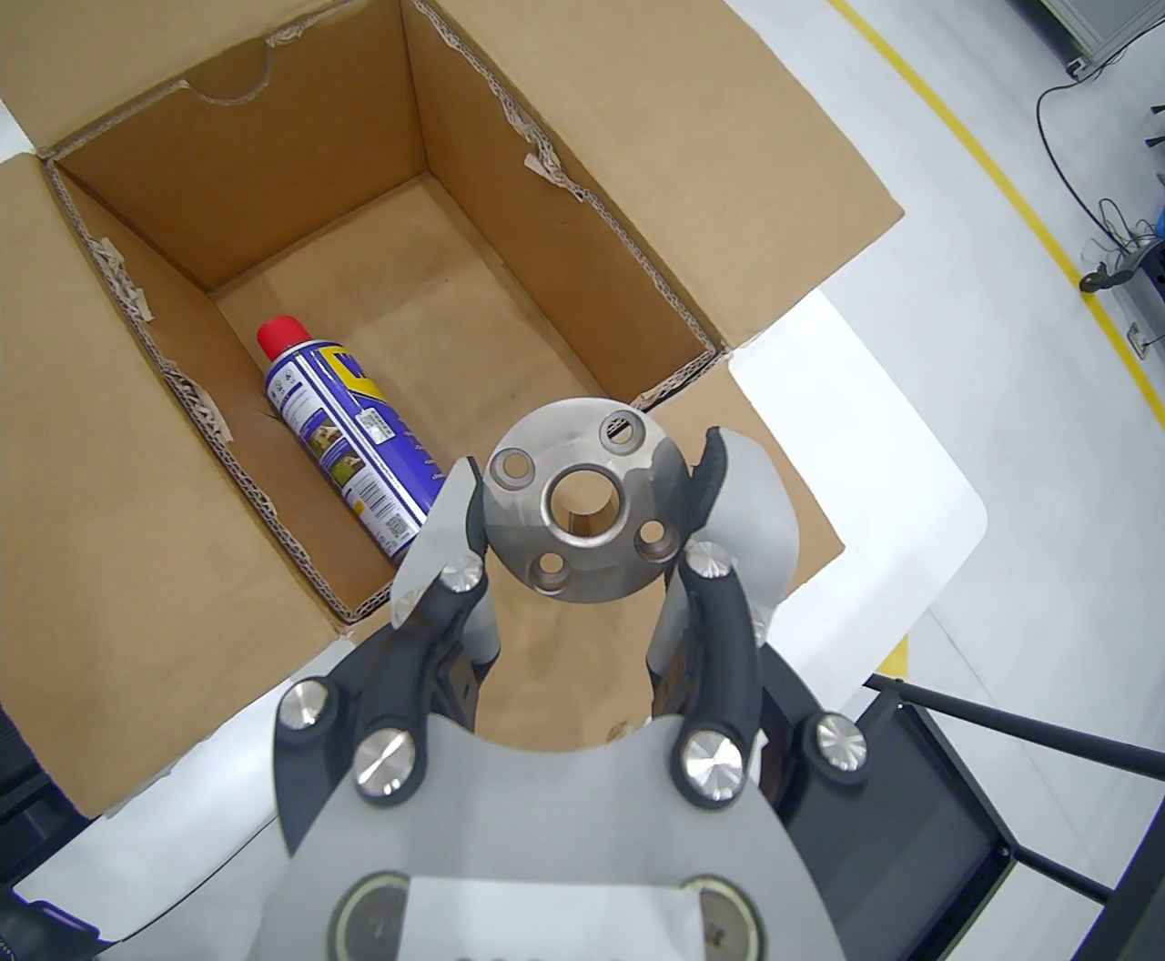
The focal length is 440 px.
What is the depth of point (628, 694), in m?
0.207
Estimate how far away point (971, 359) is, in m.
1.289
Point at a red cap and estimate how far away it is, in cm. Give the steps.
Pixel: (283, 337)
Endpoints: (260, 346), (300, 324)
Size in pixels = sqrt((300 - 260)**2 + (346 - 324)**2) = 46 px
True size ~ 3.1 cm
Depth = focal length * true size / size in pixels = 440 * 3.1 / 46 = 29.7 cm
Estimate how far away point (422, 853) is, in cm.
4.9
